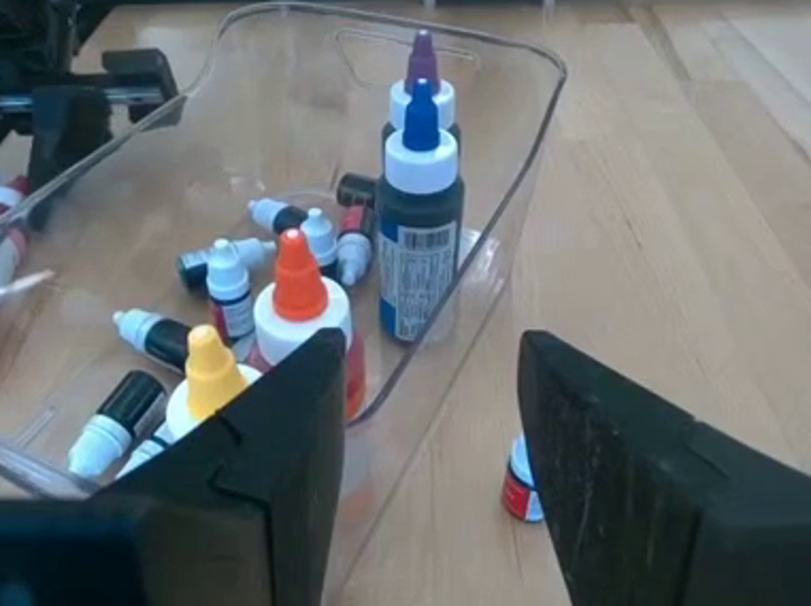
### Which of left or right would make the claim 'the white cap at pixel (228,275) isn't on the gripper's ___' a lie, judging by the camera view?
Left

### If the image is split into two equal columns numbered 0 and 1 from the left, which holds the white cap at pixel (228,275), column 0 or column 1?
Column 0

